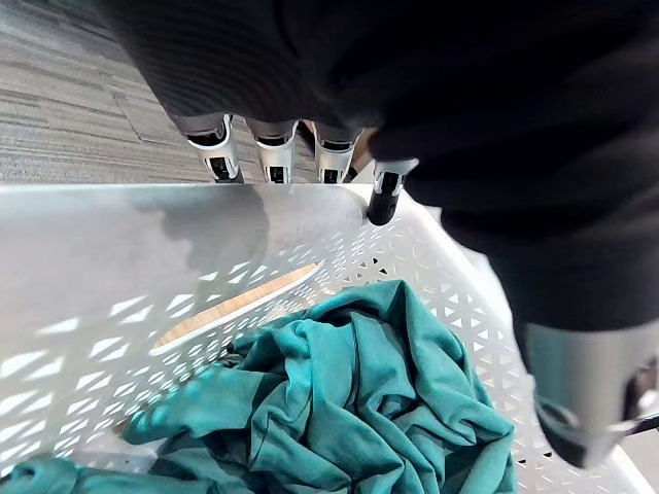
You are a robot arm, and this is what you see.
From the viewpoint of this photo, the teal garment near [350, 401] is 16 cm away.
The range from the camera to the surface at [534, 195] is 4 cm.
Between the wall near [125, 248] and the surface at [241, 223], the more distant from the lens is the surface at [241, 223].
